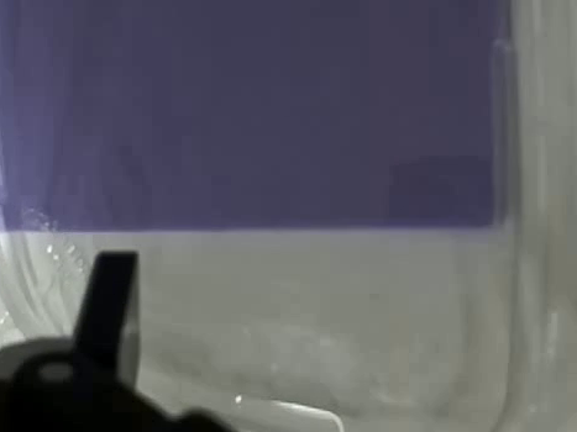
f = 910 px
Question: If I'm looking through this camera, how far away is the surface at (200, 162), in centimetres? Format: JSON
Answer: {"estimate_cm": 24.5}

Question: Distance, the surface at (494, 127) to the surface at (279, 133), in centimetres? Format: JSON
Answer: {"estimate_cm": 5.6}

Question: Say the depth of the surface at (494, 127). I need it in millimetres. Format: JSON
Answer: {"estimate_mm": 198}

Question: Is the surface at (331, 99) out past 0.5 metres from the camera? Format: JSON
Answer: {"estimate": false}

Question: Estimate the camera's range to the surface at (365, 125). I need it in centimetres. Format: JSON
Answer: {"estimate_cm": 21.6}

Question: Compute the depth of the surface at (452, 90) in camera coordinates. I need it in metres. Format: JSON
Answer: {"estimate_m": 0.204}

